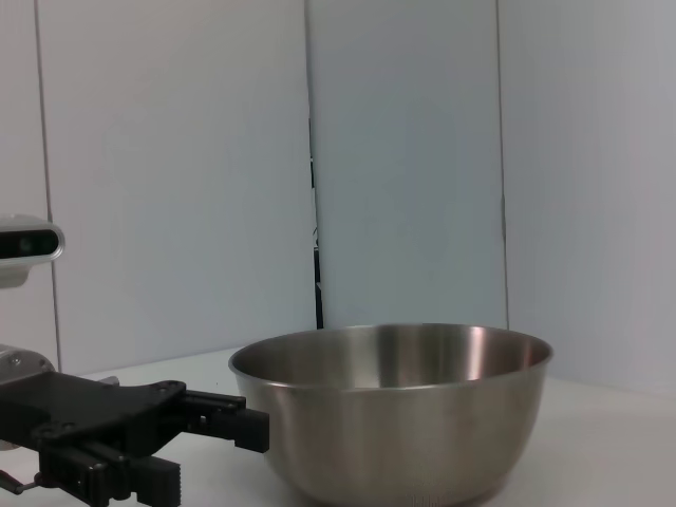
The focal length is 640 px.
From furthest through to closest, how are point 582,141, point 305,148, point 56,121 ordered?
point 305,148 → point 56,121 → point 582,141

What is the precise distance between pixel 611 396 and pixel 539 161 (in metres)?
0.260

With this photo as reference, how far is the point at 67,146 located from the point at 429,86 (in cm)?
47.9

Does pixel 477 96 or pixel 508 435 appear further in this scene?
pixel 477 96

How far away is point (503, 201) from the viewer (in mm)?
758

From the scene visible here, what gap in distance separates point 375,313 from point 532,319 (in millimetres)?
293

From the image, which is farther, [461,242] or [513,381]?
[461,242]

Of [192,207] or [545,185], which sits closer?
[545,185]

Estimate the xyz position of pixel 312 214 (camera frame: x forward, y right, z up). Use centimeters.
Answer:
(107.6, -5.6, 6.8)

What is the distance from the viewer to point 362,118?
96.6cm

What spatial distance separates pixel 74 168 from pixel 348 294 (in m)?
0.440

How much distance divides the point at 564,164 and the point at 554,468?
0.348 metres

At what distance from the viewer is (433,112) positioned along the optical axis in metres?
0.844

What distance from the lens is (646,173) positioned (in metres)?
0.612

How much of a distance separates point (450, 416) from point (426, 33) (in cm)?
62.3

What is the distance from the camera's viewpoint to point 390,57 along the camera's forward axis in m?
0.908

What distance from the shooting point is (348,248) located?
1019 mm

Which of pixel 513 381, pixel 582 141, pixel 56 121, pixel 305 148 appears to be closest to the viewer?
pixel 513 381

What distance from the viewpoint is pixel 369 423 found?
13.98 inches

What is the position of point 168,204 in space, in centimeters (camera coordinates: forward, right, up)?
(92.2, -25.4, 7.3)

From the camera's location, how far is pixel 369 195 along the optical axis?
0.966m

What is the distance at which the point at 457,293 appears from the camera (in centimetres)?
82.7

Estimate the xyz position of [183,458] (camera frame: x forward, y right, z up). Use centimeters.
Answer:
(51.1, -12.8, -16.2)
